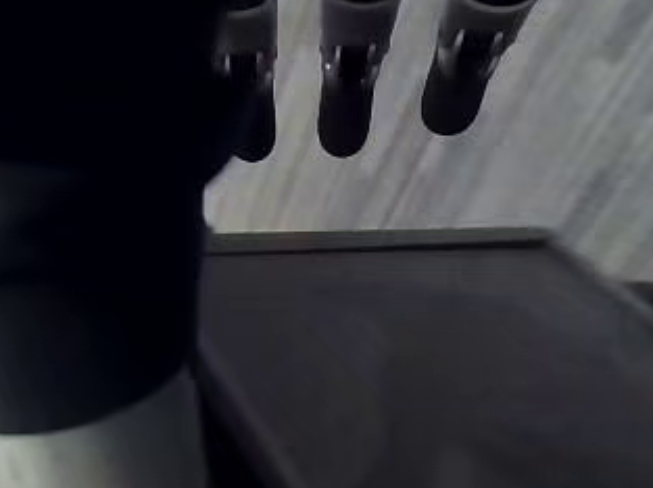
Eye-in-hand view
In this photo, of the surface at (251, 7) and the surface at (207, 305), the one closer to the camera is the surface at (251, 7).
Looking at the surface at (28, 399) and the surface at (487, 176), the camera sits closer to the surface at (28, 399).
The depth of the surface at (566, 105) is 689 mm.
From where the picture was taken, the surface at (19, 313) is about 61 mm away.
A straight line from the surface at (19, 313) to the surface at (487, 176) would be 730 mm long.
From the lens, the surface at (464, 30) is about 151 mm away.
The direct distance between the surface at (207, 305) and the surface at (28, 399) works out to 175 mm.
